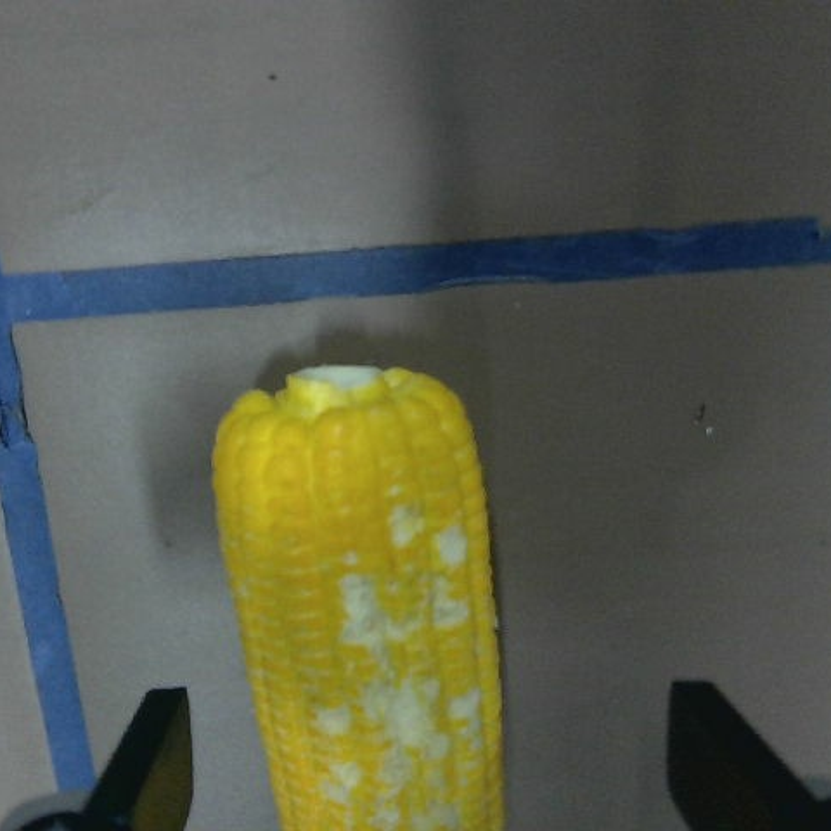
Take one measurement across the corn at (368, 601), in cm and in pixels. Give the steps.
Actual size: about 4.7 cm
Edges: (238, 613), (490, 591)
Apparent size = sqrt((490 - 238)^2 + (613 - 591)^2) = 253 px
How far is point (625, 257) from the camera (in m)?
0.168
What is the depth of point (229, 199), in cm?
16.5
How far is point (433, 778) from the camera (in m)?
0.146
